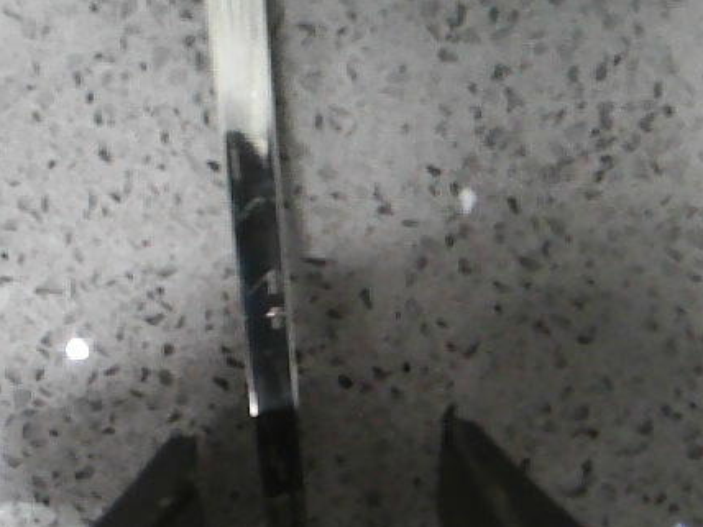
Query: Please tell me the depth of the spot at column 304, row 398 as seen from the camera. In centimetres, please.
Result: around 12.5 centimetres
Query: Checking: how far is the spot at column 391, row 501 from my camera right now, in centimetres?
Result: around 12.7 centimetres
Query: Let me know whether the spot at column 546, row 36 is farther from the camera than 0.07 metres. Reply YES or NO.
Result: YES
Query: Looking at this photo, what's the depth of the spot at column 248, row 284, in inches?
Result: around 4.8 inches
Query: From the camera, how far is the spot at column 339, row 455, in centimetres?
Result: around 12.6 centimetres
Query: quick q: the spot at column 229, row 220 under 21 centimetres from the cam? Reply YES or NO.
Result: YES
